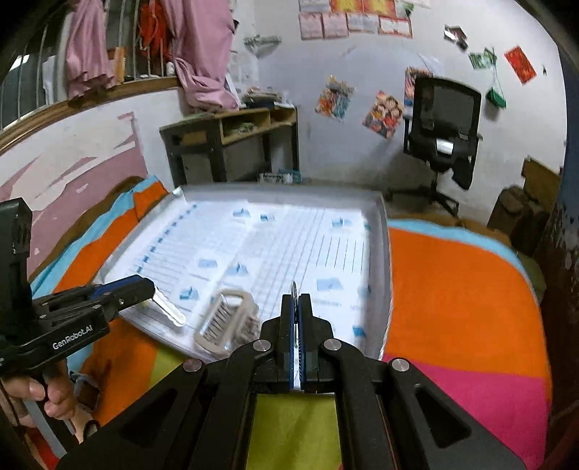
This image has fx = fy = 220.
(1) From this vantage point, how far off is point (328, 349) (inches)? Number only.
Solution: 3.0
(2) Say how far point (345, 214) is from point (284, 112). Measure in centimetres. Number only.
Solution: 157.8
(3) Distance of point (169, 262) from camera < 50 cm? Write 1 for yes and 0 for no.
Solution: 1
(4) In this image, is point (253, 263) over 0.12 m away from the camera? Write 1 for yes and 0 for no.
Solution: 1
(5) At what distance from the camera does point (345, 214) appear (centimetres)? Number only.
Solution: 30.2
